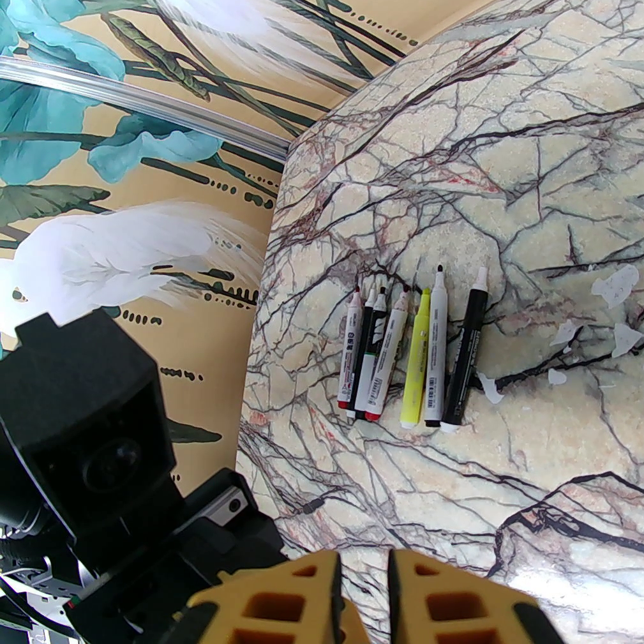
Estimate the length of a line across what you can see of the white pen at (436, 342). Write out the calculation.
Real size ≈ 13.7 cm
Endpoints: (432, 425), (441, 265)
Apparent size = √((441 - 432)² + (425 - 265)²) = 160 px
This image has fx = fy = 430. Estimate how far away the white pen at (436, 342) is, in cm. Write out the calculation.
Depth = focal length × real size / apparent size = 430 × 13.7 / 160 = 36.8 cm
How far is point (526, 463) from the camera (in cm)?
27.1
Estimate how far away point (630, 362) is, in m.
0.23
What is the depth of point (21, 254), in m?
0.53
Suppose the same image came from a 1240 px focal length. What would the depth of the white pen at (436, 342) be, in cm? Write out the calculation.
Depth = focal length × real size / apparent size = 1240 × 13.7 / 160 = 106.2 cm
